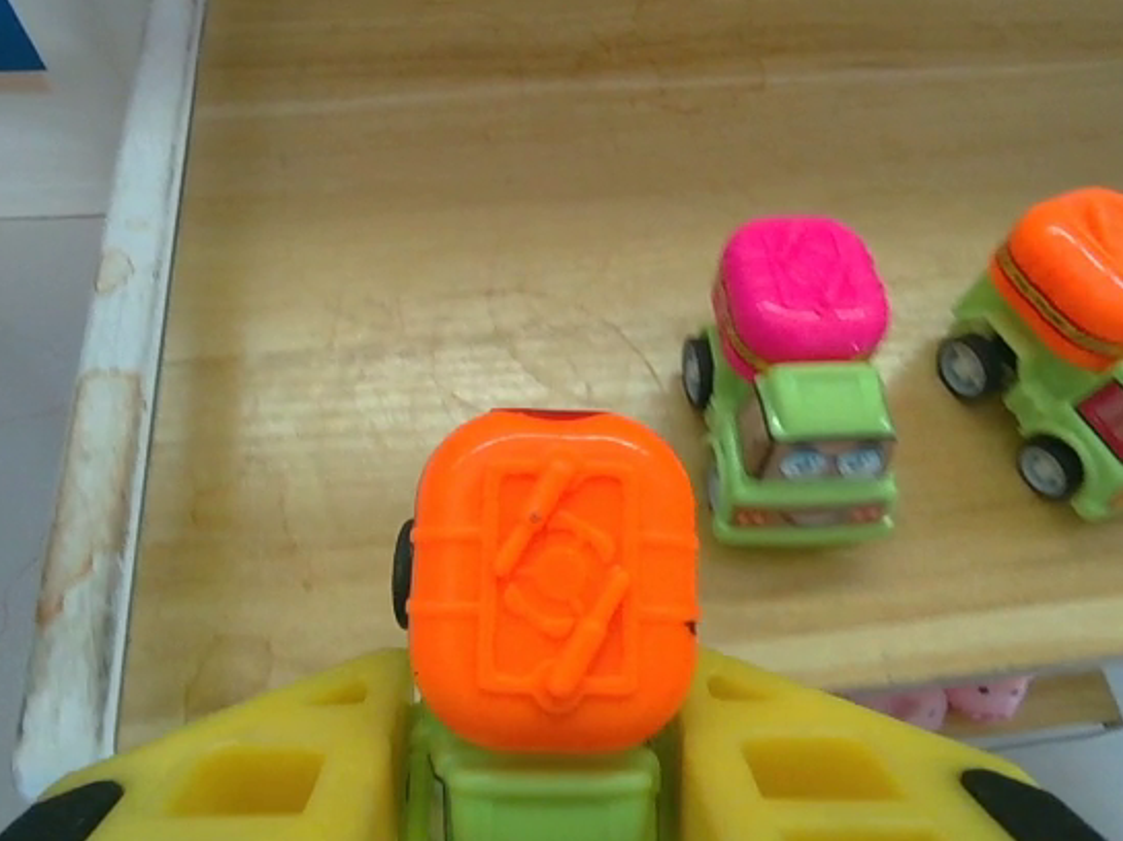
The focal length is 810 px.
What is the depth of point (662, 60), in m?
0.205
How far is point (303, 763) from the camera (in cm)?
7.1
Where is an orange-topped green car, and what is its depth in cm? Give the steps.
Position in the image: (1068, 330)
Opposite edges: (1061, 194), (1061, 501)
Apparent size = 501 - 194 = 307 px
Actual size ≈ 5.4 cm
Depth = focal length * actual size / apparent size = 810 * 5.4 / 307 = 14.2 cm
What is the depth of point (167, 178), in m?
0.146
